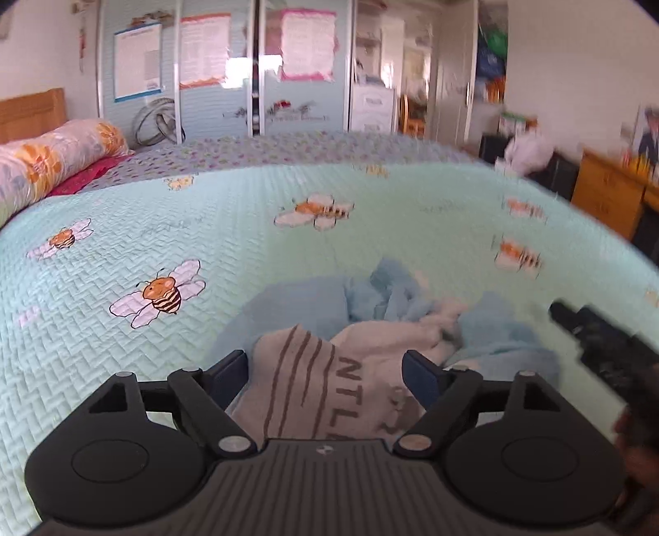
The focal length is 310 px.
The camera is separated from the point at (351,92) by 83 in.
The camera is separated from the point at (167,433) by 2 in.
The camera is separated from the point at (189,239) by 19 in.
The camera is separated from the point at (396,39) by 90 in.
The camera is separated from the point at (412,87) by 109 in.
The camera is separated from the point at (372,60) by 92 in.
